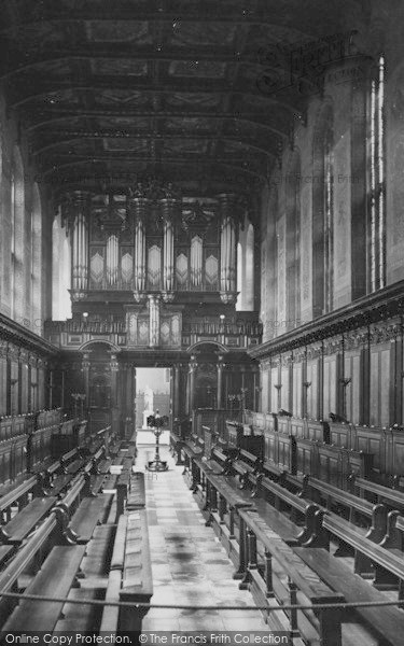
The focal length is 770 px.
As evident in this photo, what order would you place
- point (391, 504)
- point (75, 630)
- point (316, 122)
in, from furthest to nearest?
point (316, 122), point (391, 504), point (75, 630)

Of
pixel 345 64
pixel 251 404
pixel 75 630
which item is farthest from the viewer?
pixel 251 404

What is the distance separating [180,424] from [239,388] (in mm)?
2918

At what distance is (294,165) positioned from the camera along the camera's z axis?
22953 mm

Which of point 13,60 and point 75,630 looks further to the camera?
point 13,60

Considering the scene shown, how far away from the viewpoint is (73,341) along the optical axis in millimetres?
27219

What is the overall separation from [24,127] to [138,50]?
5217 mm

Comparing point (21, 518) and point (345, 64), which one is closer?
point (21, 518)

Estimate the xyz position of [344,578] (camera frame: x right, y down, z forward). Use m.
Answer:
(0.92, 1.66, 5.00)

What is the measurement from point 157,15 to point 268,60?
3231mm

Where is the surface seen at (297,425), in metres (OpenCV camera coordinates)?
(1.80, 1.93, 14.48)

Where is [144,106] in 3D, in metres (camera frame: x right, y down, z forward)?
(-1.67, -6.36, 22.62)

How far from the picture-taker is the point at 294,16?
16.8 meters

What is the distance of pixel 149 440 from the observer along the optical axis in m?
30.8

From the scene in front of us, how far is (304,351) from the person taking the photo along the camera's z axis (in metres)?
19.9

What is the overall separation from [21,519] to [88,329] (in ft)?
66.5

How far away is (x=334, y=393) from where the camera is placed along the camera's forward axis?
16.8 m

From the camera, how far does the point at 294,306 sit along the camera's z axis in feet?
76.8

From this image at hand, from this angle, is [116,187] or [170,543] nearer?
[170,543]

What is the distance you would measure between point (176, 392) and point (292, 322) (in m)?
6.41

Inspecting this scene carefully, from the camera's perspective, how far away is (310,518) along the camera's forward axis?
6082 mm

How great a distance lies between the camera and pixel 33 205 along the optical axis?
26.7 metres

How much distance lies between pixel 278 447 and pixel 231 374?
43.1ft
